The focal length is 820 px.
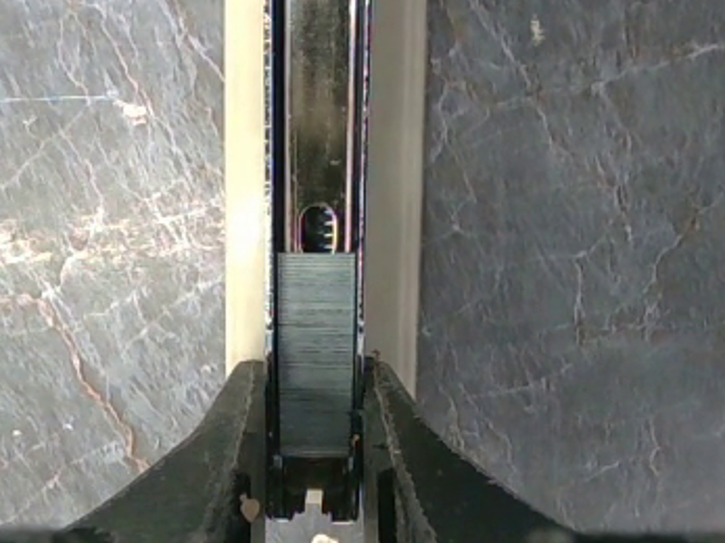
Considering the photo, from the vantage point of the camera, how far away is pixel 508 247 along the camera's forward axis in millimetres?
155

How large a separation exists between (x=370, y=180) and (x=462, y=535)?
8.3 centimetres

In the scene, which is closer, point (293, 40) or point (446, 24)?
point (293, 40)

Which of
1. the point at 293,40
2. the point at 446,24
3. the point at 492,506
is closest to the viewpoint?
the point at 492,506

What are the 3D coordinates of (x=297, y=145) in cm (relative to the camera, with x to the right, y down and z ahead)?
(-1.0, -1.9, 12.3)

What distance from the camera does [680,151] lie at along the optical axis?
0.149 metres

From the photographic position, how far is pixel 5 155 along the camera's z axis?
152mm

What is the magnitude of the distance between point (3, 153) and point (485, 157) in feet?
0.297

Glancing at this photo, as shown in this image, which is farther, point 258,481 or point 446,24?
point 446,24

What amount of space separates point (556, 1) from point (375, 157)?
41 millimetres

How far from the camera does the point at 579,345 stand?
0.160m

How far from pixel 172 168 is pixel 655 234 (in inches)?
3.57

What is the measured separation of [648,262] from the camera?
155mm

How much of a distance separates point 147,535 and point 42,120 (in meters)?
0.100

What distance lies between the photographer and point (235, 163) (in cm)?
15.1

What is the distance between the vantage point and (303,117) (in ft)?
0.400

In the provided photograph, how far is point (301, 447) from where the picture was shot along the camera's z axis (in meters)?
0.134

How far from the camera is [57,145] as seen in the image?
5.95 inches

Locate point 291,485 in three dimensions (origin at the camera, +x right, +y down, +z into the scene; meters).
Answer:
(-0.012, 0.036, 0.135)

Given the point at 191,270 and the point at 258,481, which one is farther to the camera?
the point at 191,270

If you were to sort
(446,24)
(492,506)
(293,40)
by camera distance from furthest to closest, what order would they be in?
(446,24) → (293,40) → (492,506)

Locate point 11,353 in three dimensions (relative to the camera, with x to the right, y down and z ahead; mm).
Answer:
(-72, 17, 163)

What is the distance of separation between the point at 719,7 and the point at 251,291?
0.097 metres
